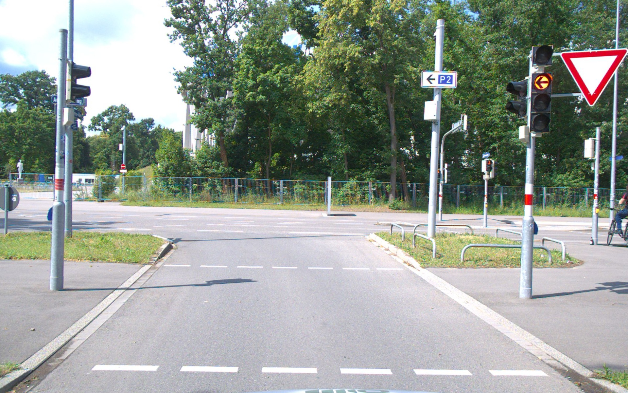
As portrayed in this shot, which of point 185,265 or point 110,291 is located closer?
point 110,291

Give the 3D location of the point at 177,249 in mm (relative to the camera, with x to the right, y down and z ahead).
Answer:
(-3398, 1284, 12700)

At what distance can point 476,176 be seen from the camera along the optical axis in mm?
49871

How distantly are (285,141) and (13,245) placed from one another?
3651 cm

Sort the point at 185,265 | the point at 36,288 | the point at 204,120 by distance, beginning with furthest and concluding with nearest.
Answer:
1. the point at 204,120
2. the point at 185,265
3. the point at 36,288

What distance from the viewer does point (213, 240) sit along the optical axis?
48.5ft

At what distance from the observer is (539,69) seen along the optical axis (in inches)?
298

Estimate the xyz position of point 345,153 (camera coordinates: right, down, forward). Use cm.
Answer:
(216, -314, 4342)

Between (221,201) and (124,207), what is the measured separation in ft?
24.6

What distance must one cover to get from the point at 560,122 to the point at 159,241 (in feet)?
138

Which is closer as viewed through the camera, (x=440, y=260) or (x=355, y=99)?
(x=440, y=260)

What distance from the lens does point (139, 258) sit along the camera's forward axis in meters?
10.4

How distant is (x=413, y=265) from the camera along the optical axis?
10782mm

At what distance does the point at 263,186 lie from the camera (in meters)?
49.1

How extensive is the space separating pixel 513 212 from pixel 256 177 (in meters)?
23.1

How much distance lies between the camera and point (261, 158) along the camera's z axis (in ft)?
150

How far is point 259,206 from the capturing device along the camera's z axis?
39.6 metres

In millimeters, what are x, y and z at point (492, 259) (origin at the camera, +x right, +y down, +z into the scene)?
(3654, 1317, 11110)

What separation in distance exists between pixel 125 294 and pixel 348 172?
36902 millimetres

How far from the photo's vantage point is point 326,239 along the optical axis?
15.5 meters

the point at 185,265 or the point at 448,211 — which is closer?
the point at 185,265

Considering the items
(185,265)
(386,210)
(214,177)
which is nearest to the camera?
(185,265)

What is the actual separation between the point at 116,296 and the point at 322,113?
125 ft
